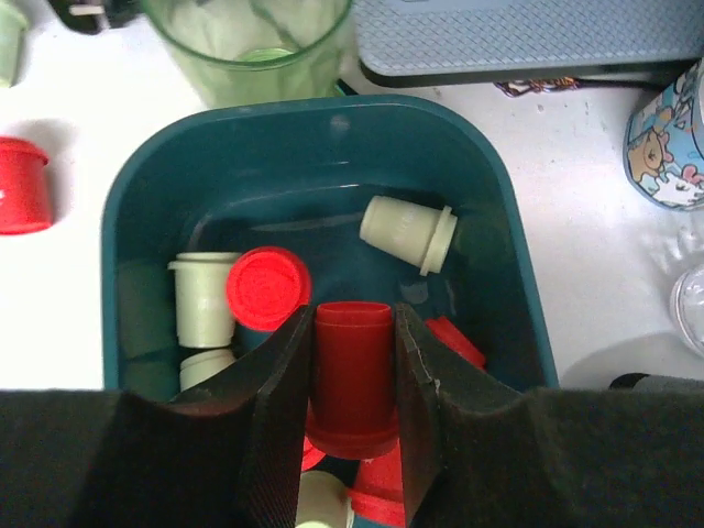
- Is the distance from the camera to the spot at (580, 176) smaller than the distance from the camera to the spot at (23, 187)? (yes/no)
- no
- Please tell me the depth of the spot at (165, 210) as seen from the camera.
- Around 19.6 cm.
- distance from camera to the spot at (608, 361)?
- About 23.4 cm from the camera.
